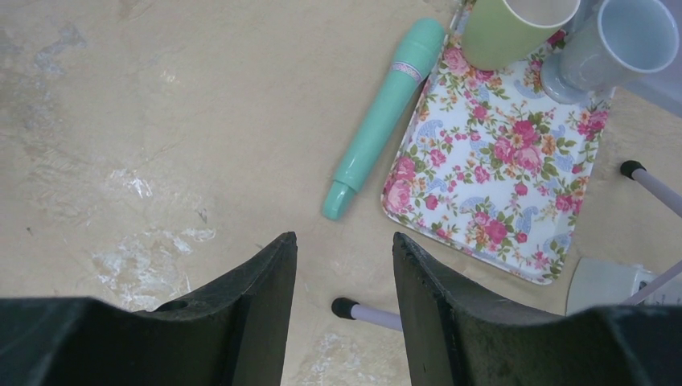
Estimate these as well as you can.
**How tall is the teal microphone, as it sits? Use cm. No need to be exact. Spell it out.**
Four centimetres

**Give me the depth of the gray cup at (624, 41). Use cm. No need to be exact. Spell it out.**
Thirty-six centimetres

